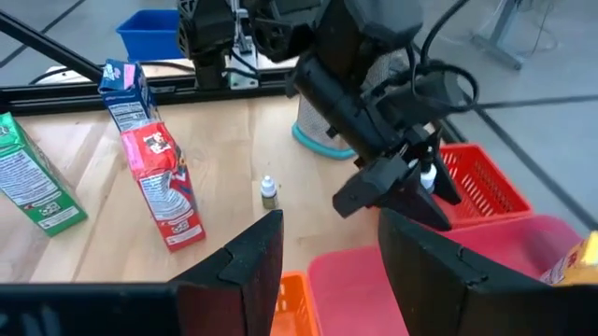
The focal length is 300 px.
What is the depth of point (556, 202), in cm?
142.9
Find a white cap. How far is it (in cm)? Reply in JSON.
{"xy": [268, 185], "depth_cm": 35.3}
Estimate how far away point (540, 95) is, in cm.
207.1
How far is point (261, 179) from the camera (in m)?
0.41
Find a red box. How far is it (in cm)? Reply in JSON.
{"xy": [154, 154], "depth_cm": 27.2}
